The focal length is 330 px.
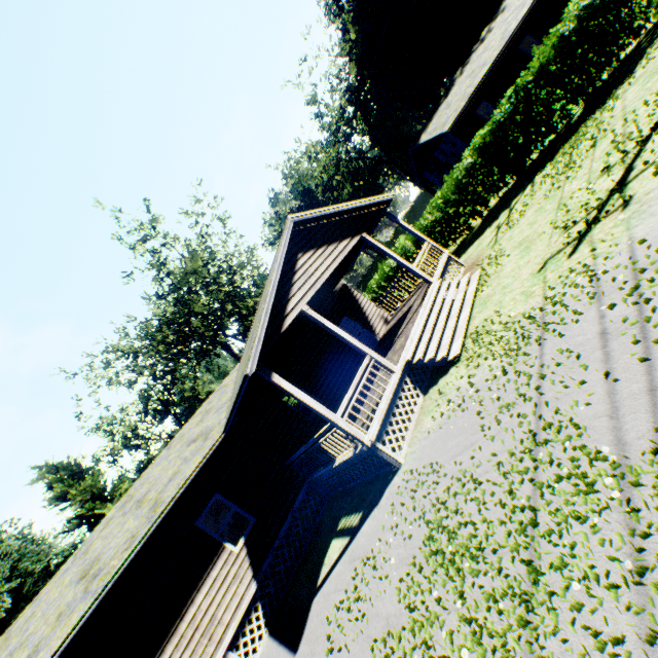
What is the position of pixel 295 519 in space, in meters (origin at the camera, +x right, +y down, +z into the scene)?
(-1.15, 6.58, 11.35)

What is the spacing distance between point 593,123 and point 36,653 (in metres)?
21.4

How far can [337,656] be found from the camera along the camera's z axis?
598cm

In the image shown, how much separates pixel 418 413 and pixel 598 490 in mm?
5820

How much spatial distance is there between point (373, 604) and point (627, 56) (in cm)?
1900

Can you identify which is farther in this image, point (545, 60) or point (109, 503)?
point (109, 503)

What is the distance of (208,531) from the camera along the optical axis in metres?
10.2

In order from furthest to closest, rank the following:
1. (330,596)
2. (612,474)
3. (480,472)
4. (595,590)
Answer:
(330,596), (480,472), (612,474), (595,590)

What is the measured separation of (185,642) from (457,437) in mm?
9065

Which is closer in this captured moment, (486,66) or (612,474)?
(612,474)

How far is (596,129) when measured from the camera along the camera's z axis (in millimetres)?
10258

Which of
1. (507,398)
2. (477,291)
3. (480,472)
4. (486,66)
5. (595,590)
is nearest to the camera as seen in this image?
(595,590)

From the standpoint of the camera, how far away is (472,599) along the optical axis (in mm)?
4191

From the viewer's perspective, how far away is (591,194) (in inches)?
312

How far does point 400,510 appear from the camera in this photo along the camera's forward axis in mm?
7082

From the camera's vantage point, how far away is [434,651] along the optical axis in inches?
167

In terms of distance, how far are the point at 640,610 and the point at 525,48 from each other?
122 ft

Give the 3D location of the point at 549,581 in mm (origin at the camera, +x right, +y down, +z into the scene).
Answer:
(2341, 2679, 3492)

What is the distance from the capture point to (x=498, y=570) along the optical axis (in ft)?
13.3

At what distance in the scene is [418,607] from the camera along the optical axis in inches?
194

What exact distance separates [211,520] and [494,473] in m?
18.5

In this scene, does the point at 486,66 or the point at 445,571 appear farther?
the point at 486,66

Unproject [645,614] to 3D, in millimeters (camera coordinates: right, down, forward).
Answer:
(2575, 2324, 2680)
